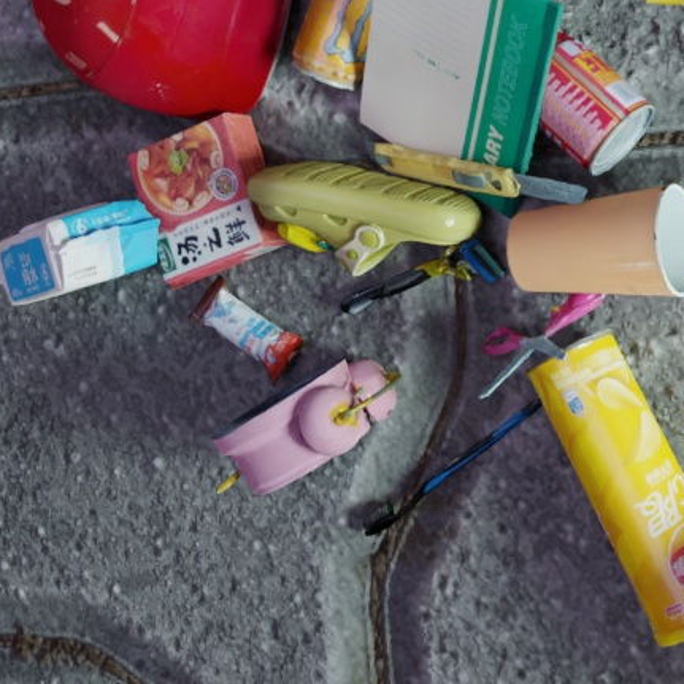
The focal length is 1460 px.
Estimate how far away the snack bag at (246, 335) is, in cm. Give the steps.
Edges: (203, 295), (290, 362)
Real size across the line of sight ≈ 8.9 cm
Apparent size = √((290 - 203)² + (362 - 295)²) = 110 px
Distance = focal length × real size / apparent size = 1460 × 8.9 / 110 = 118.1 cm
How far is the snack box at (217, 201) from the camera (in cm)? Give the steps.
Edges: (189, 127), (232, 267)
Real size across the line of sight ≈ 12.0 cm
Apparent size = √((232 - 189)² + (267 - 127)²) = 146 px
Distance = focal length × real size / apparent size = 1460 × 12.0 / 146 = 120.0 cm
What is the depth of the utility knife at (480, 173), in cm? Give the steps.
Edges: (374, 156), (583, 201)
Real size across the line of sight ≈ 15.9 cm
Apparent size = √((583 - 374)² + (201 - 156)²) = 214 px
Distance = focal length × real size / apparent size = 1460 × 15.9 / 214 = 108.5 cm
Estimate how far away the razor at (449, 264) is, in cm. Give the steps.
Edges: (339, 303), (502, 267)
Real size across the line of sight ≈ 12.9 cm
Apparent size = √((502 - 339)² + (303 - 267)²) = 167 px
Distance = focal length × real size / apparent size = 1460 × 12.9 / 167 = 112.8 cm
